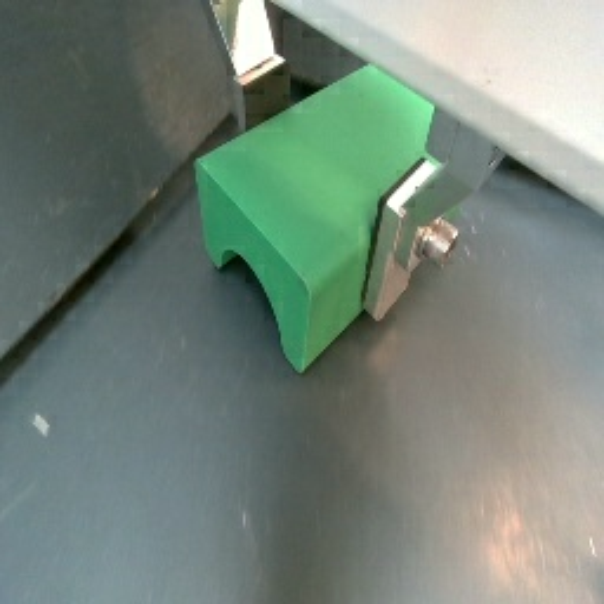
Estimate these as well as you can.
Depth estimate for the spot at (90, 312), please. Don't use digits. one hundred forty millimetres
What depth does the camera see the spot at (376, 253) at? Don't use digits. one hundred twenty-one millimetres
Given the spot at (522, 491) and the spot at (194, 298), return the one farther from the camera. the spot at (194, 298)
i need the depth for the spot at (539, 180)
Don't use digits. one hundred ninety-five millimetres
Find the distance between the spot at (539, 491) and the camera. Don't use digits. one hundred fourteen millimetres
